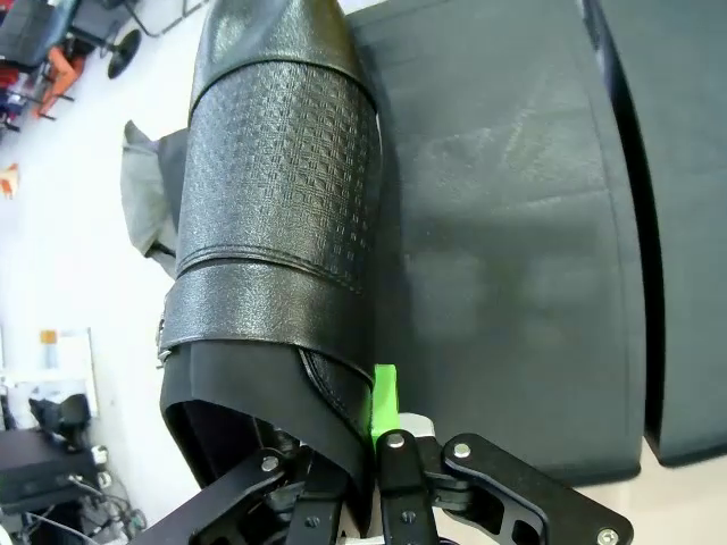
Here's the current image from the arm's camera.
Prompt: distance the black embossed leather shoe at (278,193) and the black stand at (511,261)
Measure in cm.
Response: 10.4 cm

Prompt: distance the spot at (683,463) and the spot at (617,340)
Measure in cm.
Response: 8.5 cm

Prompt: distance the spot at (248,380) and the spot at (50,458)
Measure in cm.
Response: 237.3 cm

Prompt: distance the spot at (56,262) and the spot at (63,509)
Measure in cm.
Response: 164.3 cm

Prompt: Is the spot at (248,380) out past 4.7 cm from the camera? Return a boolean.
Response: True

